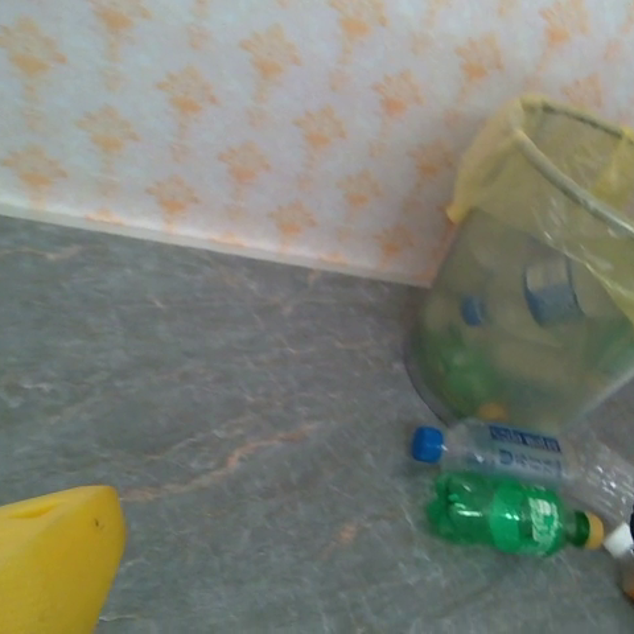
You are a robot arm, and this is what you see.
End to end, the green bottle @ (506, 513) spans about 5.8 in.
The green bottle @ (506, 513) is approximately 2.4 in in width.
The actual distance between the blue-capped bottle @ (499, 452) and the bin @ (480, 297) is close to 5.6 in.
